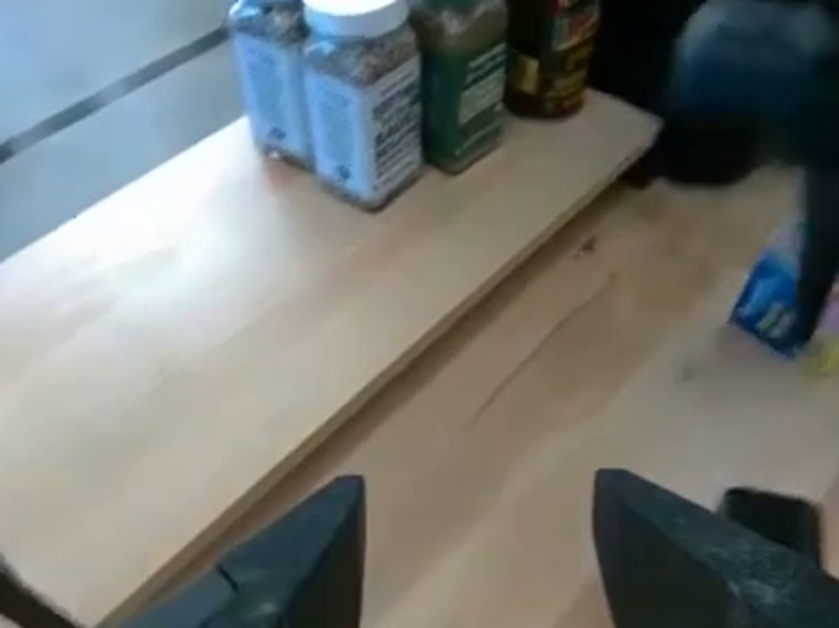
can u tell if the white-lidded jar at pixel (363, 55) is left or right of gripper I'd say left.
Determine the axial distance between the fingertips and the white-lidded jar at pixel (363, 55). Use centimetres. About 24.6 centimetres along the axis.
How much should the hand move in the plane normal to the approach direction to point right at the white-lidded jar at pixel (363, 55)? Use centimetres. Shift 2.9 centimetres left and 7.9 centimetres up.
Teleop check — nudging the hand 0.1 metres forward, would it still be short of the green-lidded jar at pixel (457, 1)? yes
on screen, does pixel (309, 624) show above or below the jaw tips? Pixel (309, 624) appears below the jaw tips in the image.
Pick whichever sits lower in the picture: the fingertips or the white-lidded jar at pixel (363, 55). The fingertips are lower in the picture.
